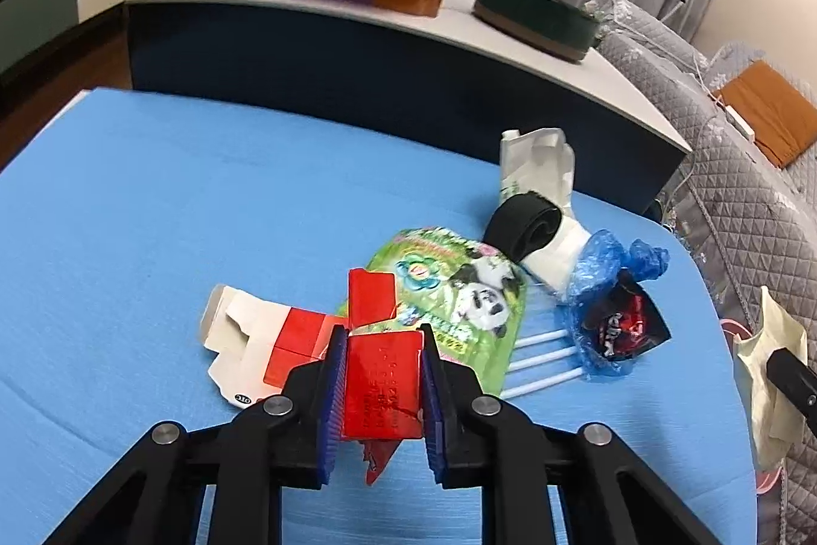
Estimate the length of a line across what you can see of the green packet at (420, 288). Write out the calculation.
Real size: about 9.7 cm
Edges: (367, 264), (517, 332)
Size in the image = sqrt((517 - 367)^2 + (332 - 264)^2) = 165 px
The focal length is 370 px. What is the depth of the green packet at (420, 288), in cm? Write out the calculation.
Distance = focal length * real size / size in the image = 370 * 9.7 / 165 = 21.8 cm
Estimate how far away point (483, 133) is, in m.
0.310
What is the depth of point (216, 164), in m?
0.249
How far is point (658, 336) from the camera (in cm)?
20.5
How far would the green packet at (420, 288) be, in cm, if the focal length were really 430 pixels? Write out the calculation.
Distance = focal length * real size / size in the image = 430 * 9.7 / 165 = 25.3 cm
